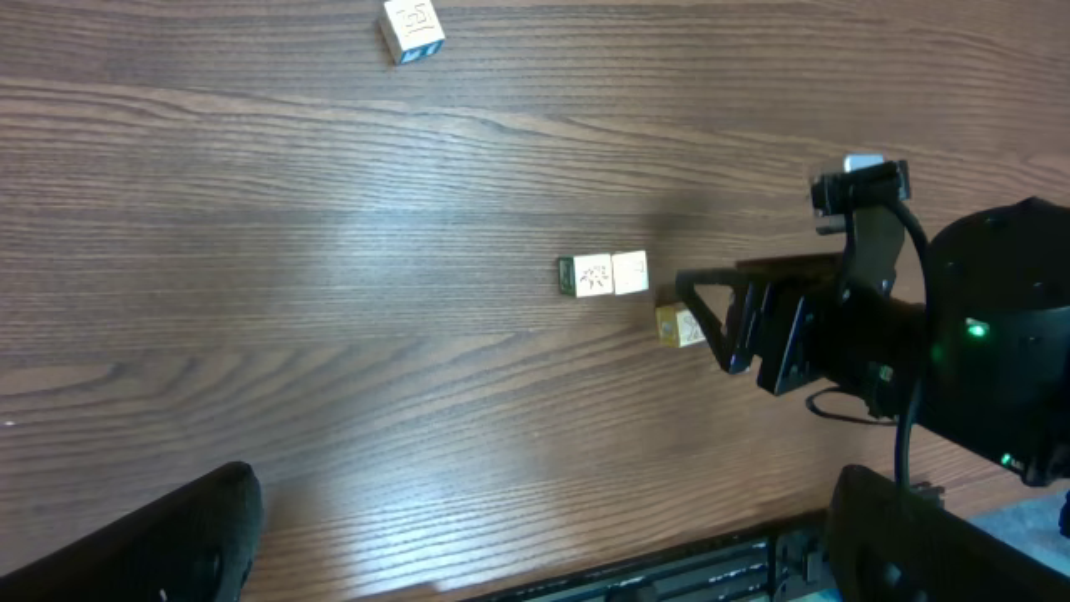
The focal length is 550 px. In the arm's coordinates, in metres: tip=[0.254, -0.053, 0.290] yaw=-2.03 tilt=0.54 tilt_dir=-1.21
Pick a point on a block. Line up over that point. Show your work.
Block: pixel (410, 25)
Going straight down, the gripper lands at: (371, 320)
Gap right in the image ≈ 0.021 m
Gap up in the image ≈ 0.187 m
Image right, in the arm's axes = (cos(yaw), sin(yaw)) = (cos(-2.03), sin(-2.03)) = (-0.443, -0.896)
Image up, in the arm's axes = (-sin(yaw), cos(yaw)) = (0.896, -0.443)
Move = gap right × image right + gap up × image up = 0.021 × (-0.443, -0.896) + 0.187 × (0.896, -0.443) = (0.158, -0.102) m
Goal = tip + move = (0.254, -0.053) + (0.158, -0.102) = (0.412, -0.155) m
Distance to move = √(0.158² + (-0.102)²) = 0.188 m
Lined up to begin with (within 0.02 m)? 0.188 ≥ 0.02, so no
